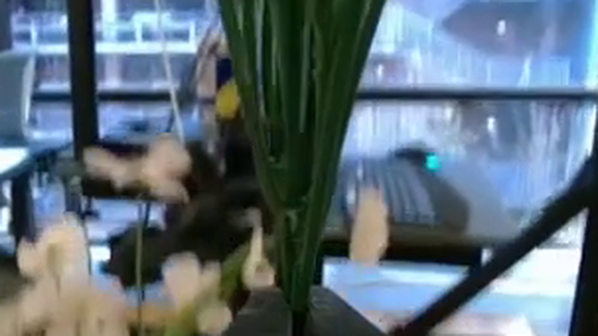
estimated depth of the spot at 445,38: 9.0 ft
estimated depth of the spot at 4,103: 9.4 ft
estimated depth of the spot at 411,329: 2.5 ft
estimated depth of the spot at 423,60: 9.1 ft
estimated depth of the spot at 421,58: 9.1 ft
